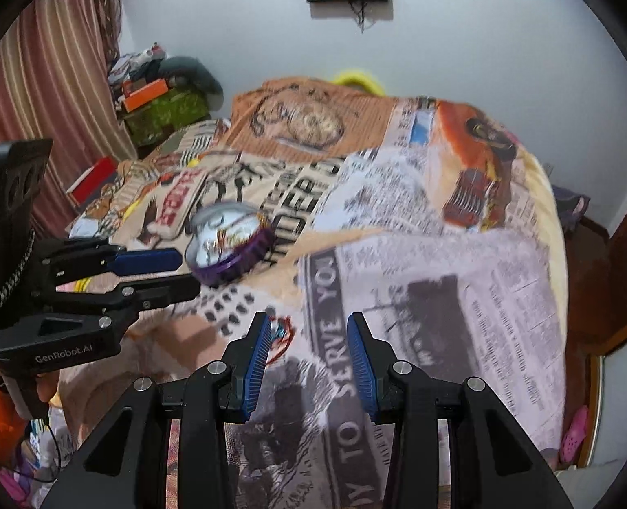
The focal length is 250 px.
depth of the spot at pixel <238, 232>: 27 centimeters
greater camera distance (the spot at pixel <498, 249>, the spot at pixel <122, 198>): the spot at pixel <122, 198>
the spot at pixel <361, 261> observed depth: 21 centimeters
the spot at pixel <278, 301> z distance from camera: 20 centimeters
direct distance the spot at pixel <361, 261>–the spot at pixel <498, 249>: 18 centimeters
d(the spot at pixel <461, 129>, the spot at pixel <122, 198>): 107 centimeters
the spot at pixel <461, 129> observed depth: 48 centimeters
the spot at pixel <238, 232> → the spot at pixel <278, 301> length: 11 centimeters
